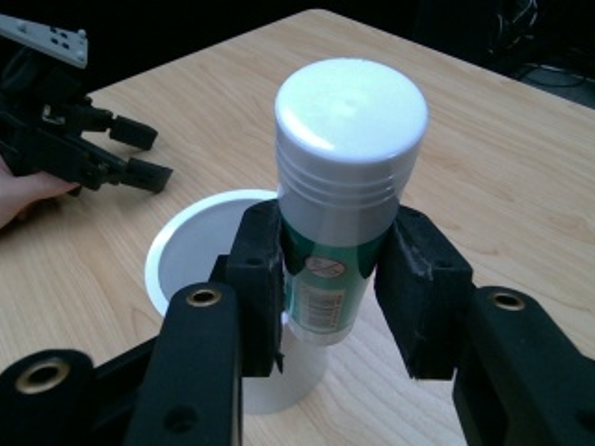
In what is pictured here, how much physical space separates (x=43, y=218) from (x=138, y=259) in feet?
0.36

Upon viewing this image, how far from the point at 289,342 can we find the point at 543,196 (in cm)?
26.7

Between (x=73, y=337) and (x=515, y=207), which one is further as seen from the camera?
(x=515, y=207)

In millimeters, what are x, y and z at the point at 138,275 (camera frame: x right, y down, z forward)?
(-118, 39, 300)

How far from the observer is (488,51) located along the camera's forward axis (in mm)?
1573

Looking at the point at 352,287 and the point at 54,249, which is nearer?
the point at 352,287

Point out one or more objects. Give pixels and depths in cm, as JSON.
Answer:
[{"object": "bottle", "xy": [343, 214], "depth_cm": 7.6}]

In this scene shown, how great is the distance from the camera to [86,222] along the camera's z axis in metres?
0.34

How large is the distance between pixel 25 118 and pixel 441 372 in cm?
31.8

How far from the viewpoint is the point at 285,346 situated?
7.17 inches

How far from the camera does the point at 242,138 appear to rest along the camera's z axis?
1.348ft

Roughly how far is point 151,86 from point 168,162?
0.529 feet

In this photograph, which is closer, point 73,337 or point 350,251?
point 350,251

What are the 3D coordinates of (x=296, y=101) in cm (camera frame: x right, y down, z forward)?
(0.0, -2.1, 7.0)

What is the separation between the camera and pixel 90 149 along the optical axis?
30.2 centimetres

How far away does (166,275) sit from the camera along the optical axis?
0.628 ft

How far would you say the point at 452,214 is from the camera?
0.32 m

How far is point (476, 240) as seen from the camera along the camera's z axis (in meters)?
0.30
